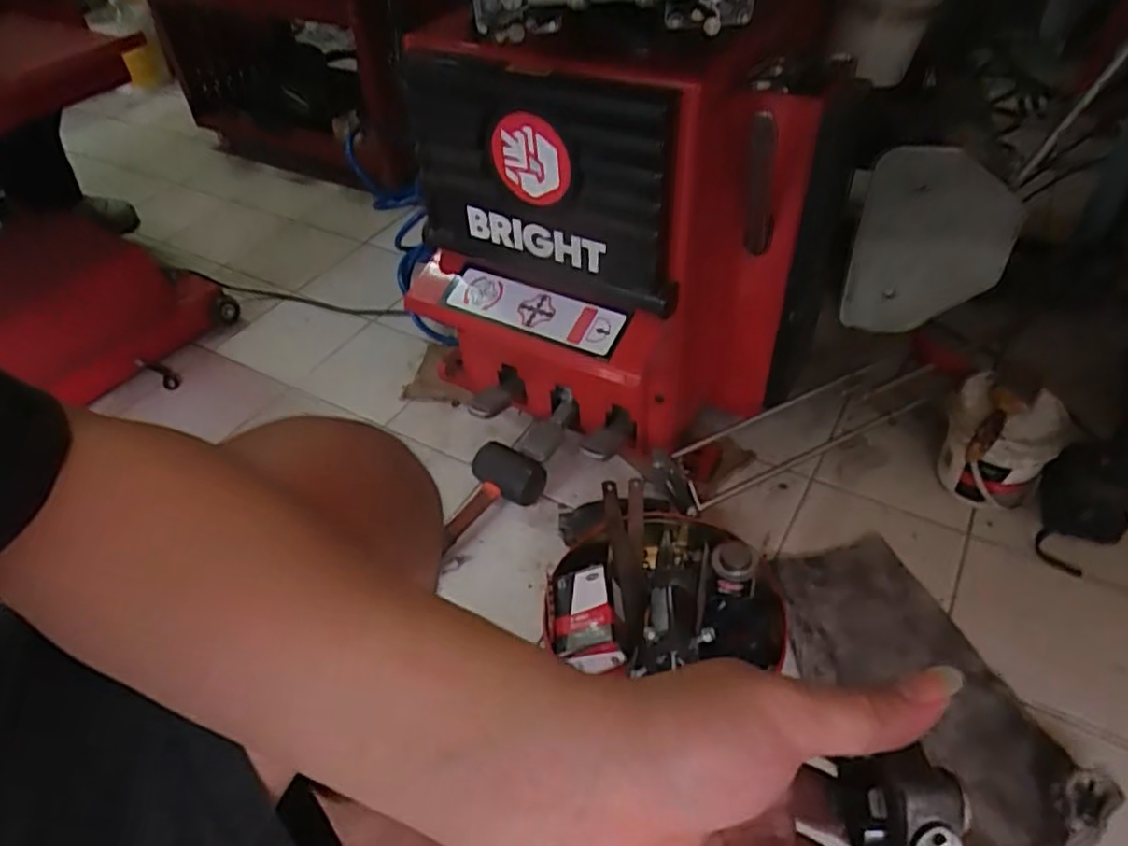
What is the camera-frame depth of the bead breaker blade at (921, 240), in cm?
84.6
